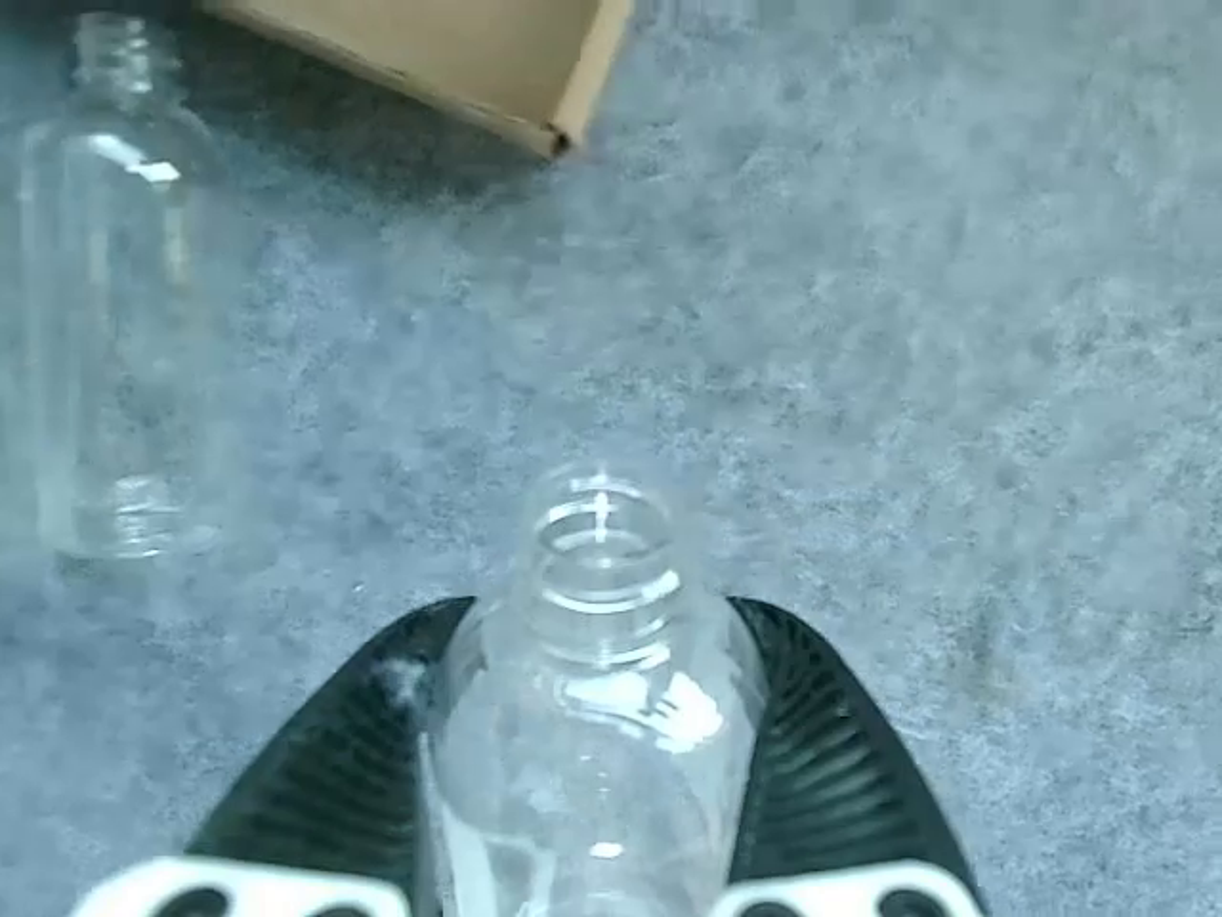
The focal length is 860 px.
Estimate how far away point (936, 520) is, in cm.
23.7
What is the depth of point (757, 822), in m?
0.08
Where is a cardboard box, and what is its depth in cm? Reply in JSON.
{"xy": [520, 67], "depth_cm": 20.0}
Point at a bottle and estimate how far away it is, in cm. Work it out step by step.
Location: (121, 172)
Opposite edges: (24, 287), (207, 283)
Apparent size = sqrt((207 - 24)^2 + (287 - 283)^2) = 183 px
Physical size ≈ 4.1 cm
Depth = focal length * physical size / apparent size = 860 * 4.1 / 183 = 19.3 cm
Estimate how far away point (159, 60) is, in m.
0.19
